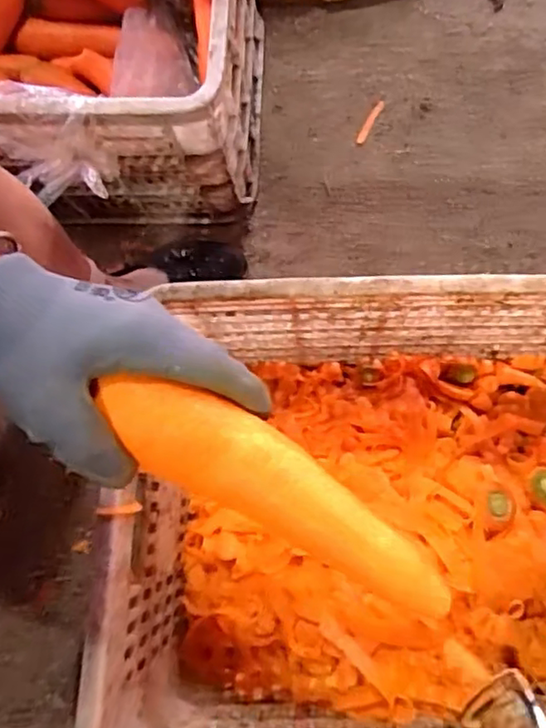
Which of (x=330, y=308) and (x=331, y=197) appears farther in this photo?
(x=331, y=197)

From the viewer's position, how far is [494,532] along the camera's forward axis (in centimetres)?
63.7

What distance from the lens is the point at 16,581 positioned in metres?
0.757

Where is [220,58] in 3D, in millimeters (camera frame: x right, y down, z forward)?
(-48, -278, 529)

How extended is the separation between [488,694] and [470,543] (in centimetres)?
30.8

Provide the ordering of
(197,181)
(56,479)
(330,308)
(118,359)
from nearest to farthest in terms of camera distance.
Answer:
(118,359), (330,308), (197,181), (56,479)

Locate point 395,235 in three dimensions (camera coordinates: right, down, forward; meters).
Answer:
(0.162, -0.172, 0.786)

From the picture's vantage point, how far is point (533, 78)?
0.783 metres

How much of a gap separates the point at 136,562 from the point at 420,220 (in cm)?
51.1

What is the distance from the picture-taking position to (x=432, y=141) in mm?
790

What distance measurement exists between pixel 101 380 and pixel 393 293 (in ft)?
0.845

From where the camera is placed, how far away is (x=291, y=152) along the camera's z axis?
2.651 ft

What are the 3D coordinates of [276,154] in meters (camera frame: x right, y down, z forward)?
(0.006, -0.287, 0.808)

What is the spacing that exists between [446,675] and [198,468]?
14.49 inches

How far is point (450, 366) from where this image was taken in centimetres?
70.8

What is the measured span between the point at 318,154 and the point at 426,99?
17.5cm

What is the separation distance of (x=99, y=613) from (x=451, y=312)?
0.356 m

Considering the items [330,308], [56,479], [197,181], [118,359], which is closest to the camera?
[118,359]

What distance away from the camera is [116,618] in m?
0.490

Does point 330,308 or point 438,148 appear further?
point 438,148

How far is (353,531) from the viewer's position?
0.335 meters

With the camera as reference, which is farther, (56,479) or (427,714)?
(56,479)

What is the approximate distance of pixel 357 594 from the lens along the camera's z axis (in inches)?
23.29
